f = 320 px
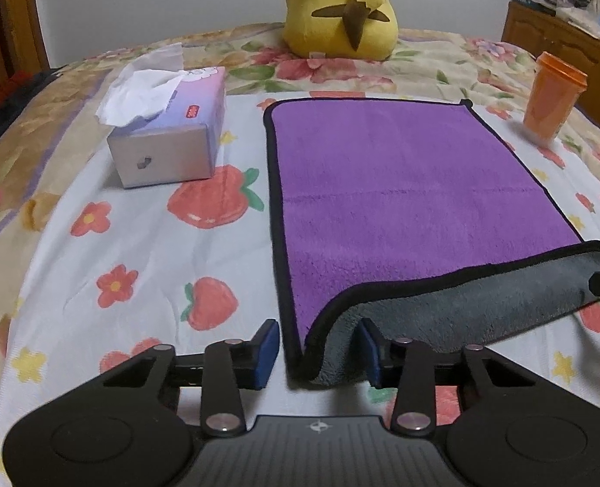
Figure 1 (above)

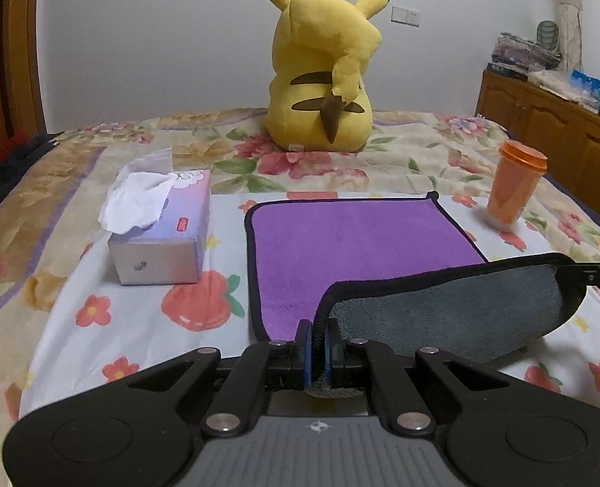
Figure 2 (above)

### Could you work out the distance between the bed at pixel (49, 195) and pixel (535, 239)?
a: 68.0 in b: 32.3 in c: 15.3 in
b

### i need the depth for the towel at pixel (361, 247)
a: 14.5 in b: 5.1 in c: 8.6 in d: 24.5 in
a

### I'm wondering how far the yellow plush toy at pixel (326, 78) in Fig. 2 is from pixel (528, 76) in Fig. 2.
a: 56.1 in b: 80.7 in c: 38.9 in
a

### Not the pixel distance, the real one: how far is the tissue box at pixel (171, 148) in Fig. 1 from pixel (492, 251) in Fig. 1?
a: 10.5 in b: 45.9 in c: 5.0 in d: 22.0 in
a

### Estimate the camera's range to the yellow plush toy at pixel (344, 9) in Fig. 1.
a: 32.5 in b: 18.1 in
b

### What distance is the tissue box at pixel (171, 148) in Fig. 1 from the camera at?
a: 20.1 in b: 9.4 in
b

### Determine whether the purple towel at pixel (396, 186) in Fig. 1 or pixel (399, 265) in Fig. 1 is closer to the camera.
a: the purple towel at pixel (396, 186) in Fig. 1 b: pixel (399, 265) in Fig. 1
b

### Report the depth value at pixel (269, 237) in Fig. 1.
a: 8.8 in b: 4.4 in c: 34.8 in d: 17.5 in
a

